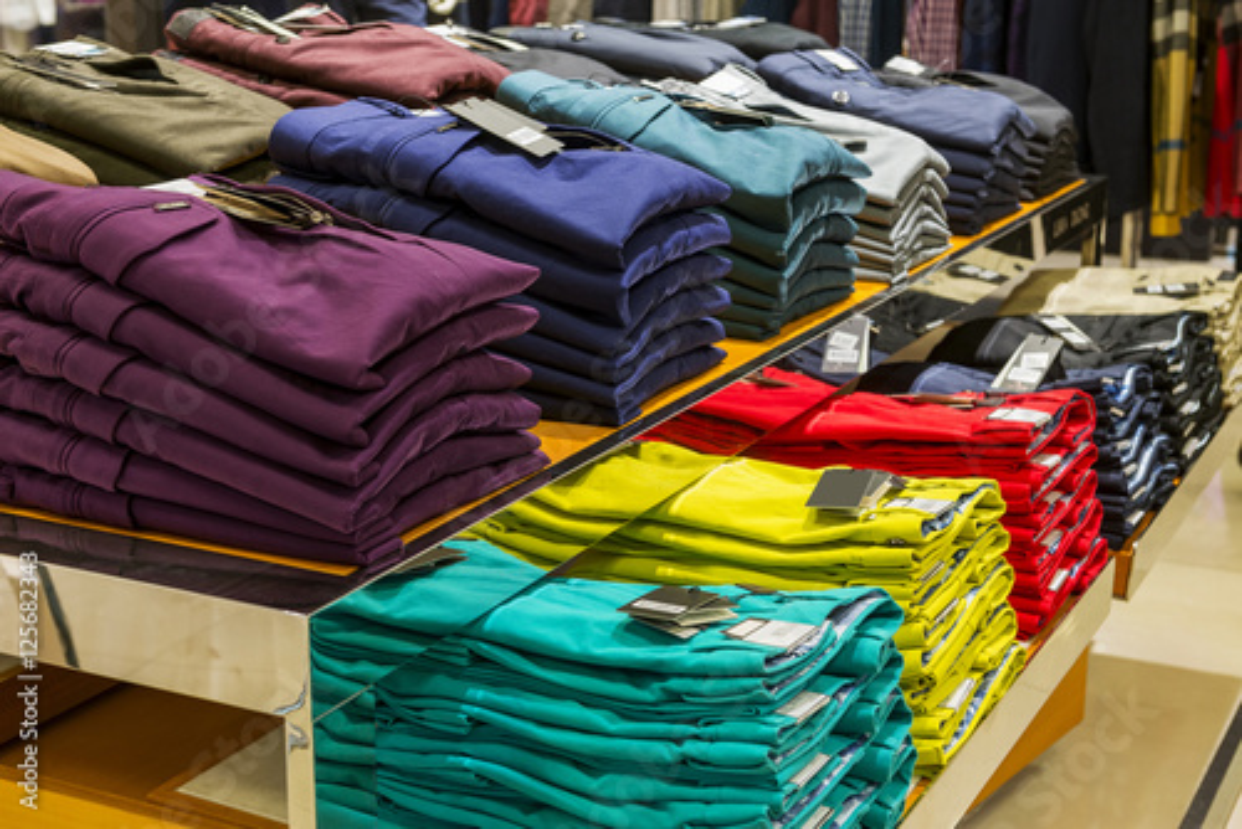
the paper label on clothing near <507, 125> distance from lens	165 centimetres
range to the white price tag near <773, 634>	143 centimetres
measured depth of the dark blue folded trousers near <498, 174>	157 centimetres
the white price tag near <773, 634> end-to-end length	6 centimetres
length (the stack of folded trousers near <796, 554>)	39 centimetres
